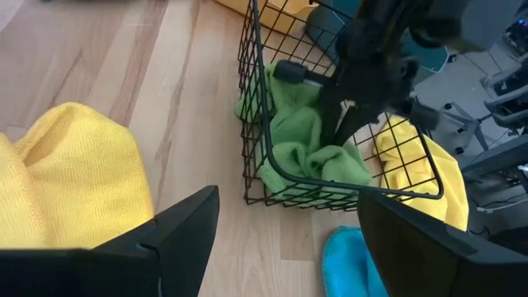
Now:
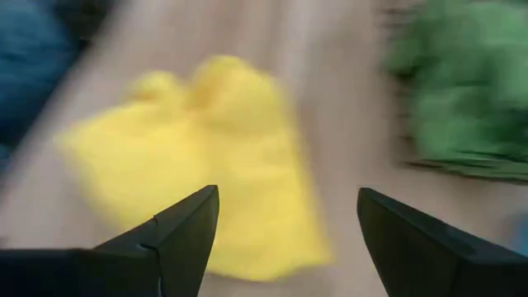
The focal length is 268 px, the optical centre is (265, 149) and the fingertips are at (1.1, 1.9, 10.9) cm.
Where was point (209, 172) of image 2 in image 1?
[49, 230]
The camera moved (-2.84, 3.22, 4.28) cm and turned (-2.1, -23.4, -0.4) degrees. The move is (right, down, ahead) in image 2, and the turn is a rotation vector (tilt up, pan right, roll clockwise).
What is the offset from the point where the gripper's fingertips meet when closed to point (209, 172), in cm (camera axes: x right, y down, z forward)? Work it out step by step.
Same point in image 1: (49, 230)
Lens distortion: small
Corrected for the turn = (49, 230) rotated by (2.1, 23.4, 0.4) degrees = (192, 204)
Shift in y = 204 - 172 = 32 px
Pixels from centre = 204 - 149 = 55 px
Depth = (focal length * move down - pixels from centre * move ahead) / shift = (268 * 3.22 - 55 * 4.28) / 32 = (862.96 - 235.4) / 32 = 627.56 / 32 = 19.6 cm
Right of the camera = (x - centre x) * depth / focal length = (209 - 265) * 19.6 / 268 = -4.1 cm
Down from the camera = (y - centre y) * depth / focal length = (172 - 149) * 19.6 / 268 = 1.7 cm
From the fingertips = (right, down, depth) - fingertips = (-4.1, 1.7, 19.6) - (1.1, 1.9, 10.9) = (-5.2, -0.2, 8.7) cm
Is that point where the fingertips would close? no
